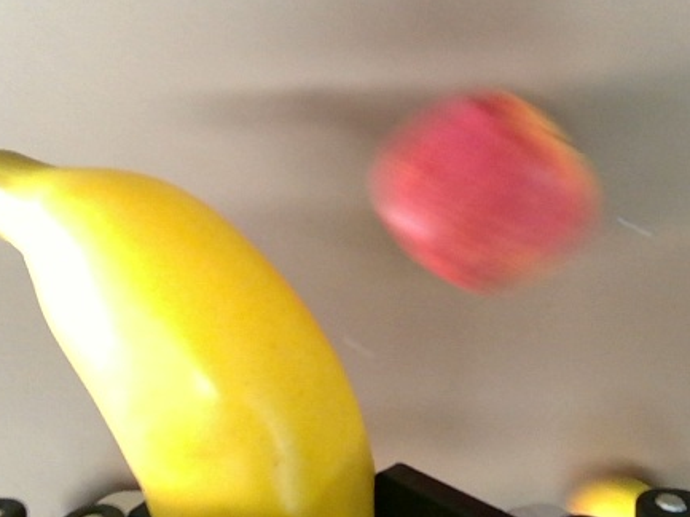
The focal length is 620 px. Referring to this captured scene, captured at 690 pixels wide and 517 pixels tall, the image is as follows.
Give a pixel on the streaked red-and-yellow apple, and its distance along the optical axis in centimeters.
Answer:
(486, 192), 21.3 centimeters

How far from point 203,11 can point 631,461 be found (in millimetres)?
312

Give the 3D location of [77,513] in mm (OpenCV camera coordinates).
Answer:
(-49, 46, 118)

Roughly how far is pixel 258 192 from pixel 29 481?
285mm

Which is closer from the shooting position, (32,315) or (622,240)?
(622,240)

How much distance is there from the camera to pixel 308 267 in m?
0.307

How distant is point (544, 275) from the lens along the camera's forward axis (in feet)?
0.945

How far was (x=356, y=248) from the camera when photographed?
297mm

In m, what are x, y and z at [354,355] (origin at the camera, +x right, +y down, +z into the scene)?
(0.005, 0.050, 0.330)

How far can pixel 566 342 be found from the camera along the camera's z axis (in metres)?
0.304

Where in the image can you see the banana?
[195, 369]

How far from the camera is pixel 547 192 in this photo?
8.37 inches

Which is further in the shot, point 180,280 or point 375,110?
point 375,110

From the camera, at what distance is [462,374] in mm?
324

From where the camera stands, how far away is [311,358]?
0.111m

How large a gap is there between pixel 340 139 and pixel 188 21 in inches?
3.17

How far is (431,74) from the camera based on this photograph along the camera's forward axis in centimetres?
25.0

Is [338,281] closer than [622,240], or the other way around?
[622,240]

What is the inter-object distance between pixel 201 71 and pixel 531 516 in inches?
8.70
